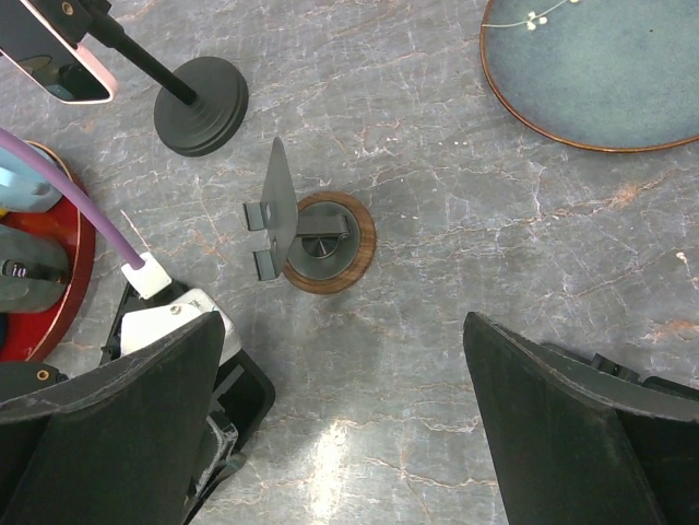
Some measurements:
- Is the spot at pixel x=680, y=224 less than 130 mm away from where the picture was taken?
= No
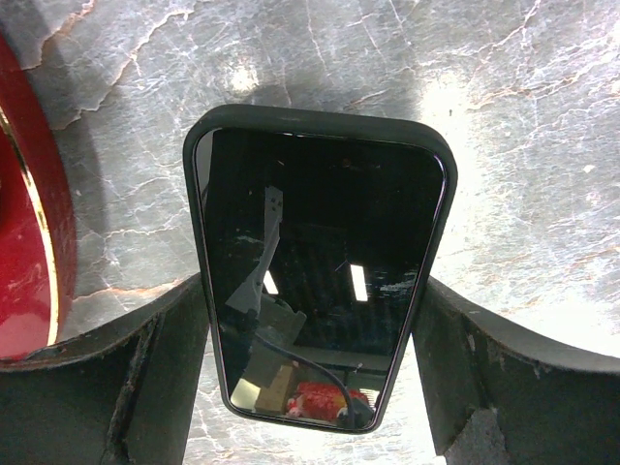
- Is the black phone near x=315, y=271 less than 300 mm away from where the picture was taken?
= Yes
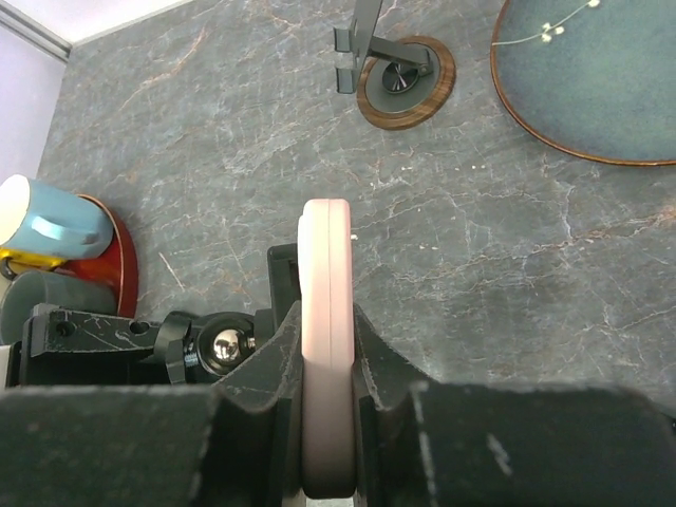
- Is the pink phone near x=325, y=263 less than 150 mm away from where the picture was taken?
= Yes
